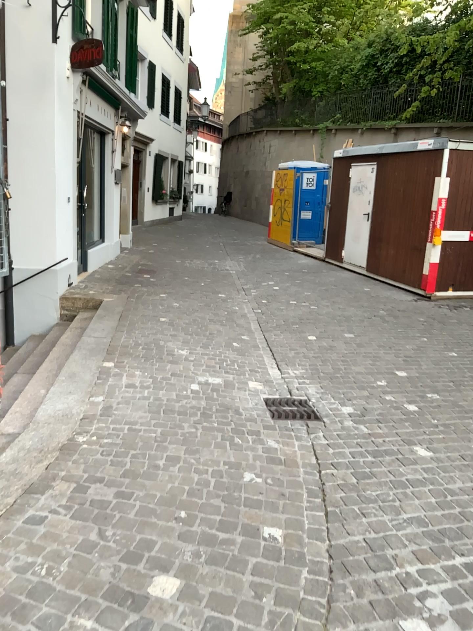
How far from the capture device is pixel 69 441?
3111 mm

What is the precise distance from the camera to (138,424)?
11.3ft

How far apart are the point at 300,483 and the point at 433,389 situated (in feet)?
6.84

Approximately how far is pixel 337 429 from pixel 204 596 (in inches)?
73.6

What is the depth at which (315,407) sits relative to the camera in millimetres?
4094

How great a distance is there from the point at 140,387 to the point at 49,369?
0.90 m

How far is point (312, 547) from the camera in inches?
95.0

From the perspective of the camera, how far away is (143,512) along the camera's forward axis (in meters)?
2.52

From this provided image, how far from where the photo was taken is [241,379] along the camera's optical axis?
14.9 feet

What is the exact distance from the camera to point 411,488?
296 centimetres

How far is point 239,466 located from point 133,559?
3.18ft

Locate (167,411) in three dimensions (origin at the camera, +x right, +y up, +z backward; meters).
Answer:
(-0.49, -0.68, -3.69)

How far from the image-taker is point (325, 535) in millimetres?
2508

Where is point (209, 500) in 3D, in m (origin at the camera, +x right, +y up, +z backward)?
(-0.14, -0.95, -2.67)

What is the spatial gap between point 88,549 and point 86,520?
0.20 m

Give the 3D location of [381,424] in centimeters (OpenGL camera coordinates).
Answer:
(104, -80, -381)

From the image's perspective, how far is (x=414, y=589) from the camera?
2182 millimetres
